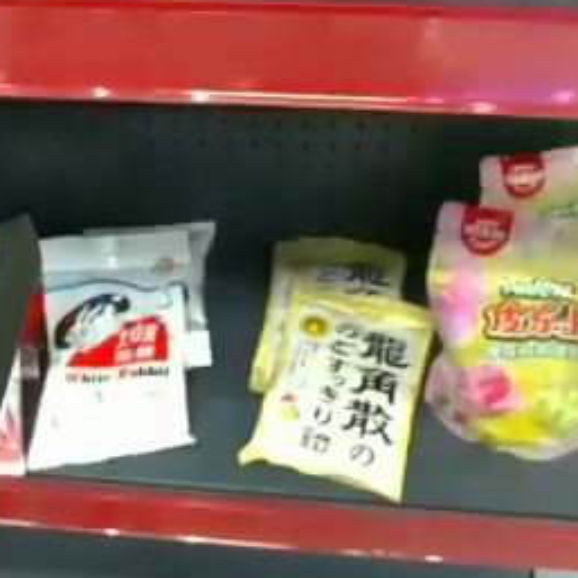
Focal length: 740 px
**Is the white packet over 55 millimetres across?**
yep

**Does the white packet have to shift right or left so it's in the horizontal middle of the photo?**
right

